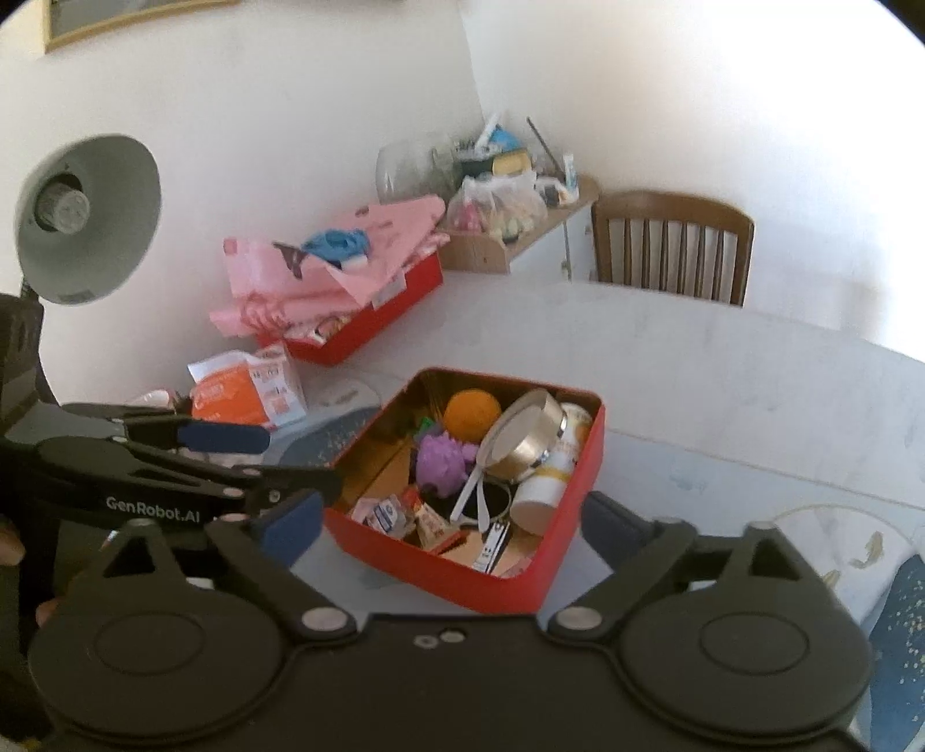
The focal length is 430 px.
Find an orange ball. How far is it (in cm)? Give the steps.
Location: (473, 410)
Opposite edges: (450, 400), (489, 429)
Size in pixels = sqrt((489 - 450)^2 + (429 - 400)^2) = 49 px
Physical size ≈ 4.3 cm
Distance from the camera = focal length * physical size / size in pixels = 430 * 4.3 / 49 = 37.7 cm
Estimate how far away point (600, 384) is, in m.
0.443
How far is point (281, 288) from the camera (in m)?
0.502
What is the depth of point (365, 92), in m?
0.770
